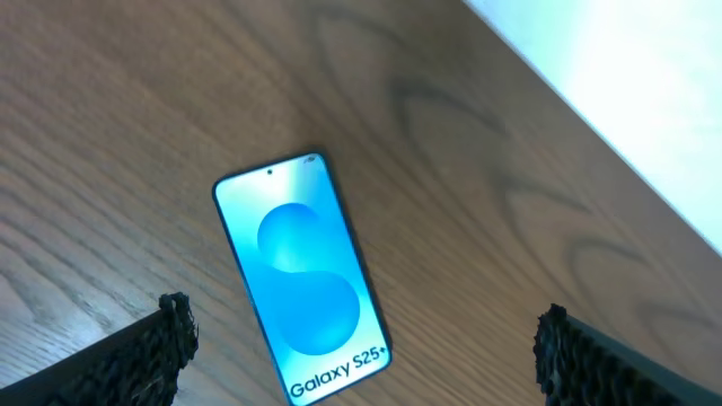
[request] Can you tell me whether the spot at pixel (x=86, y=94) or the spot at pixel (x=522, y=374) is closer to the camera? Reply in plain English.
[reply] Going with the spot at pixel (x=86, y=94).
[request] Can you tell me whether the spot at pixel (x=240, y=179) or the spot at pixel (x=634, y=271) is closer to the camera? Reply in plain English.
[reply] Going with the spot at pixel (x=240, y=179).
[request] Can you tell me whether the spot at pixel (x=149, y=99) or the spot at pixel (x=394, y=255) is closer to the camera? Reply in plain English.
[reply] Going with the spot at pixel (x=149, y=99).
[request] What distance is there between the spot at pixel (x=634, y=271) and the spot at pixel (x=394, y=255) in mm? Reply in plain English.
[reply] Somewhere around 240 mm.
[request] Find the distance between the spot at pixel (x=86, y=94) and the spot at pixel (x=518, y=46). Use mm. Reply in plain English.
[reply] approx 301 mm
